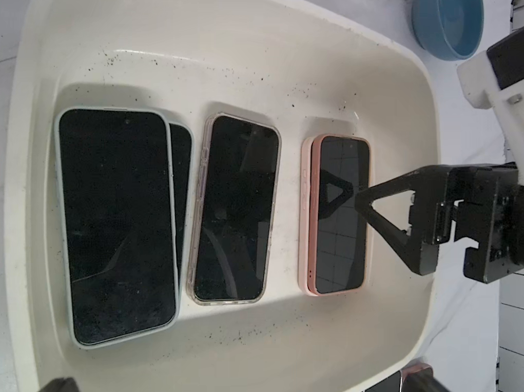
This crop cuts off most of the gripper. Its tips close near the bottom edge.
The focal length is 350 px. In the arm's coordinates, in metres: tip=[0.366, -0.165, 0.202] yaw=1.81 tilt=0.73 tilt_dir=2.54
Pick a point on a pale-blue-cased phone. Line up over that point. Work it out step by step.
Pale-blue-cased phone: pixel (119, 226)
Where the gripper would land: (93, 272)
Offset right in the picture ≈ 0.017 m
Offset up in the picture ≈ 0.028 m
Picture right, in the arm's axes = (cos(yaw), sin(yaw)) = (cos(1.81), sin(1.81)) = (-0.237, 0.972)
Picture up, in the arm's axes = (-sin(yaw), cos(yaw)) = (-0.972, -0.237)
Move = offset right · picture right + offset up · picture up = 0.017 · (-0.237, 0.972) + 0.028 · (-0.972, -0.237) = (-0.031, 0.010) m
New position = tip + move = (0.366, -0.165) + (-0.031, 0.010) = (0.335, -0.155) m
Distance to move = √((-0.031)² + 0.010²) = 0.033 m
Lined up before the move (within 0.02 m)? 0.033 ≥ 0.02, so no
